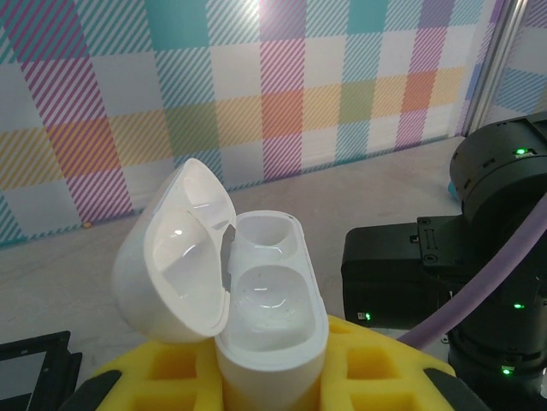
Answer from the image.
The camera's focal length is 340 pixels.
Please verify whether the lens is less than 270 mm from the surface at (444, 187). No
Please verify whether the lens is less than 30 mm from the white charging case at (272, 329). No
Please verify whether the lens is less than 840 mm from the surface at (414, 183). Yes
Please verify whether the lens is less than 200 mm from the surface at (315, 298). Yes
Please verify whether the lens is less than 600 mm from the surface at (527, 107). No
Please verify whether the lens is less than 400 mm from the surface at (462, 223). Yes
